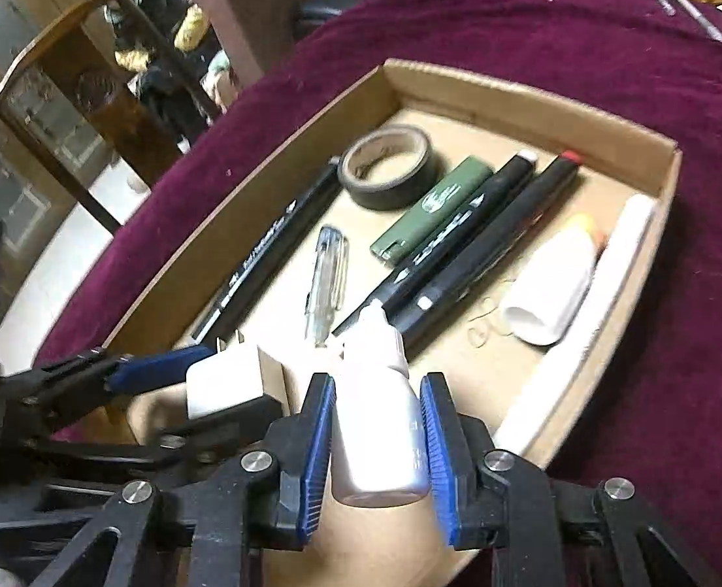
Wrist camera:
<question>Is the spot at 127,185 more than 400cm from where the picture was taken? Format: JSON</question>
<answer>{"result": false}</answer>
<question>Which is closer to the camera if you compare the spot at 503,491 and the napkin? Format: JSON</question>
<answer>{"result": null}</answer>
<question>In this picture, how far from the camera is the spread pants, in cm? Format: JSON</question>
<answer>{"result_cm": null}</answer>
<question>Locate the white dropper bottle with one point. Format: JSON</question>
<answer>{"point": [377, 421]}</answer>
<question>Say how far the spot at 149,340 is from the spot at 645,52. In cm, please. Format: JSON</question>
<answer>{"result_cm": 42.2}</answer>
